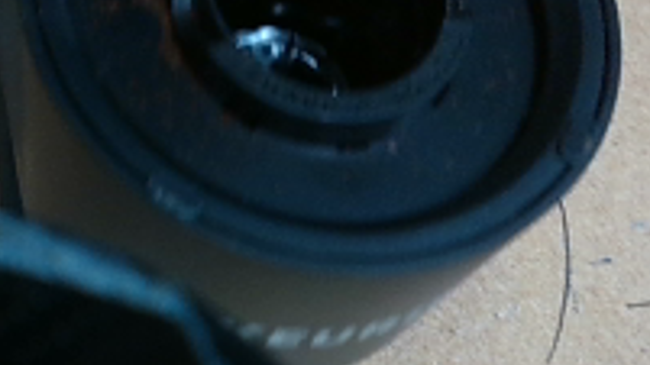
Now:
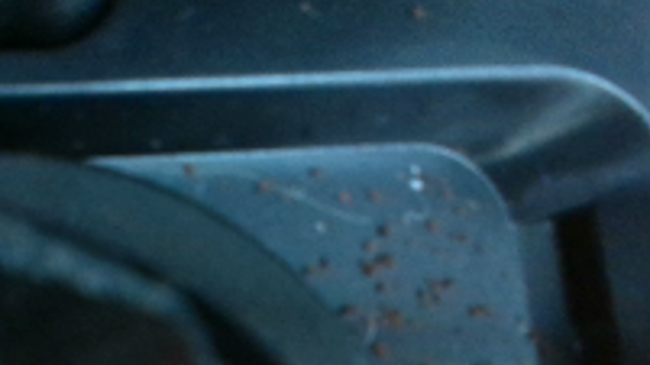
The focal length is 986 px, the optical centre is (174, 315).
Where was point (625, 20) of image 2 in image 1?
out of view
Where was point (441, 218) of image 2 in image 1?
out of view
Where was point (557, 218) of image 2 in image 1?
out of view
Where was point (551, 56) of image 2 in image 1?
out of view
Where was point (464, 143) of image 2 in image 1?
out of view
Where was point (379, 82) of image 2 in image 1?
out of view
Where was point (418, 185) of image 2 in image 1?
out of view
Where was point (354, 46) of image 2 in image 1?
out of view
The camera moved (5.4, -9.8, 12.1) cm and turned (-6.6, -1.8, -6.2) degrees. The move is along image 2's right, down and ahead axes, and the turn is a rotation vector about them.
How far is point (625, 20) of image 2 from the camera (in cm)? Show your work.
In image 1: out of view, so can't triangulate
Depth by eye ≈ 7.5 cm
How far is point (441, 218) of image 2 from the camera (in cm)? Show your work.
In image 1: out of view, so can't triangulate
Depth by eye ≈ 8.0 cm
